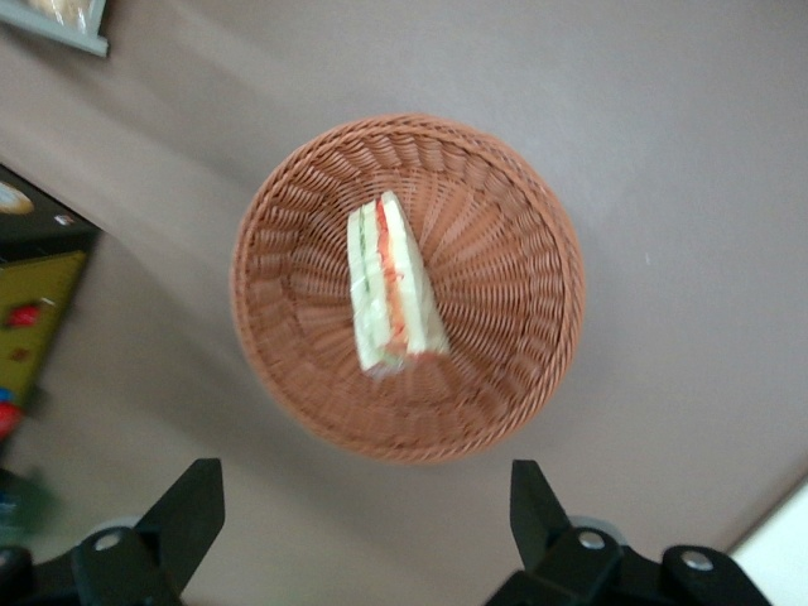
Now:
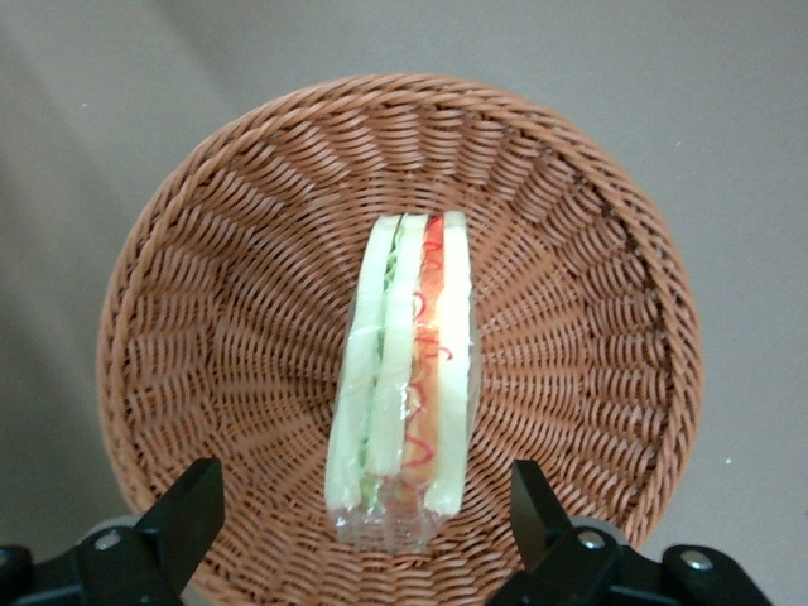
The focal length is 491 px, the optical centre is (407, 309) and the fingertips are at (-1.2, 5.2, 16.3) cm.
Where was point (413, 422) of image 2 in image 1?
[392, 317]
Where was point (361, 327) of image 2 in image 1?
[355, 281]
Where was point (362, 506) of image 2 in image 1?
[380, 363]
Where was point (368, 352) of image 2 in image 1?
[361, 293]
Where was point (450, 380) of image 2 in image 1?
[404, 289]
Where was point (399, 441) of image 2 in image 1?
[387, 328]
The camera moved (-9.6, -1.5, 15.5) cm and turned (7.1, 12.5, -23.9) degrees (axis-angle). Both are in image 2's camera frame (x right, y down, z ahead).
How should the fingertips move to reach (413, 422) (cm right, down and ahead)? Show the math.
Same point in image 1: (392, 317)
Lens distortion: small
Corrected for the turn = (392, 317) rotated by (-7.1, -12.5, 23.9) degrees = (270, 348)
Shift in x = 270 - 413 = -143 px
Pixels from centre = 270 - 407 = -137 px
Depth = (focal length · move right - pixels from centre · move ahead) / shift = (491 · (-9.6) - (-137) · 15.5) / (-143) = (-4713.6 - (-2123.5)) / (-143) = -2590.1 / (-143) = 18.1 cm
Right of the camera = (x - centre x) · depth / focal length = (413 - 407) · 18.1 / 491 = 0.2 cm
Down from the camera = (y - centre y) · depth / focal length = (422 - 309) · 18.1 / 491 = 4.2 cm
From the fingertips = (right, down, depth) - fingertips = (0.2, 4.2, 18.1) - (-1.2, 5.2, 16.3) = (1.4, -1.0, 1.8) cm
Between the fingers? no
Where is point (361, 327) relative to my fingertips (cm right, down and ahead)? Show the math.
Same point in image 1: (355, 281)
Lens distortion: small
Corrected for the turn = (355, 281) rotated by (-7.1, -12.5, 23.9) degrees = (250, 298)
Shift in x = 250 - 361 = -111 px
Pixels from centre = 250 - 407 = -157 px
Depth = (focal length · move right - pixels from centre · move ahead) / shift = (491 · (-9.6) - (-157) · 15.5) / (-111) = (-4713.6 - (-2433.5)) / (-111) = -2280.1 / (-111) = 20.5 cm
Right of the camera = (x - centre x) · depth / focal length = (361 - 407) · 20.5 / 491 = -1.9 cm
Down from the camera = (y - centre y) · depth / focal length = (327 - 309) · 20.5 / 491 = 0.8 cm
From the fingertips = (right, down, depth) - fingertips = (-1.9, 0.8, 20.5) - (-1.2, 5.2, 16.3) = (-0.7, -4.4, 4.2) cm
Between the fingers? no
